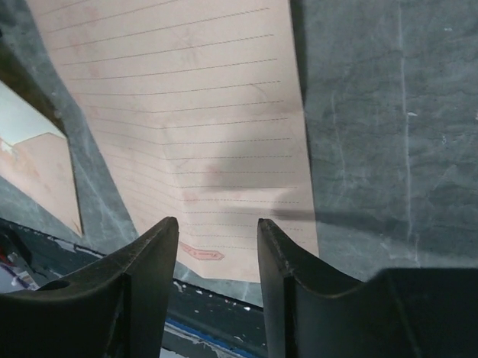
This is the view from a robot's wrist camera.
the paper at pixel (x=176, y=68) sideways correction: Left: 0.018 meters.
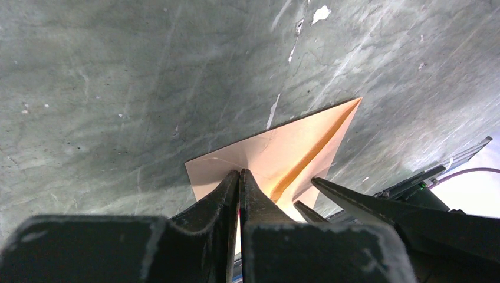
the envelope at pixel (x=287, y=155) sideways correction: Right: 0.030 meters.
